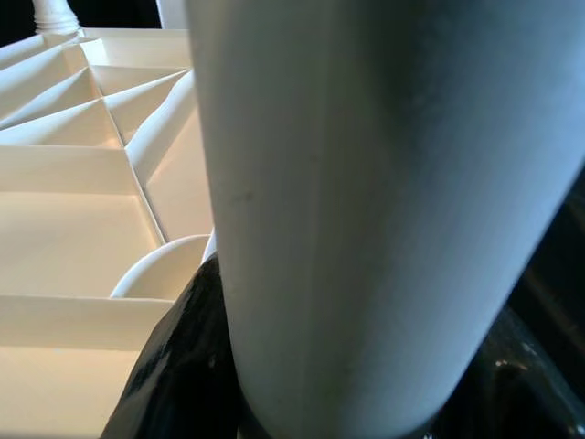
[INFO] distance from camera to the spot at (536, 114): 1.8 inches.
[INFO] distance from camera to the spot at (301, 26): 1.7 inches.
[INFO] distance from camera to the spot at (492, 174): 1.9 inches.
